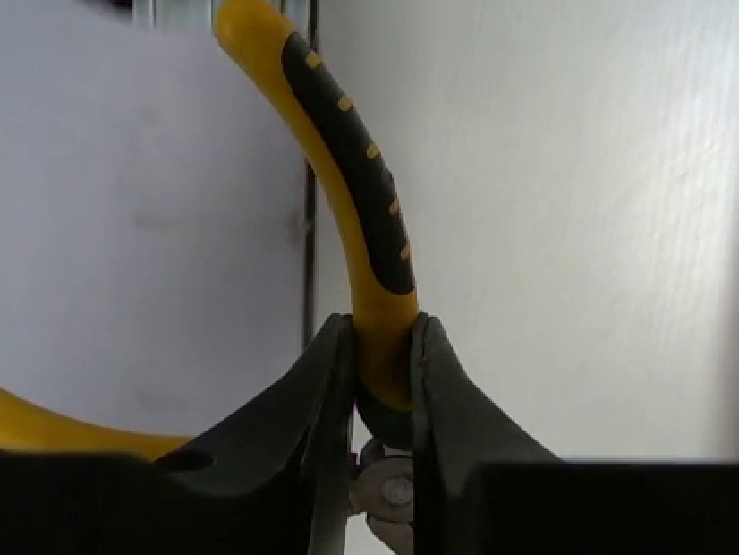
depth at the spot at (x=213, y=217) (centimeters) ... 35.0
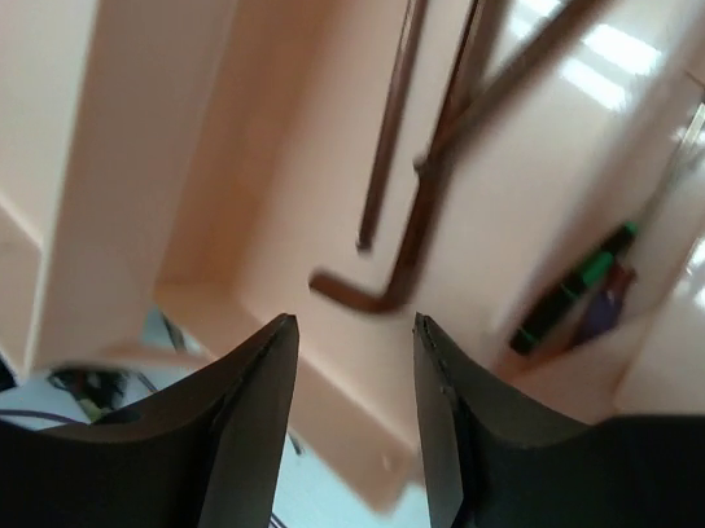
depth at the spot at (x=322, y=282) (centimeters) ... 23.4
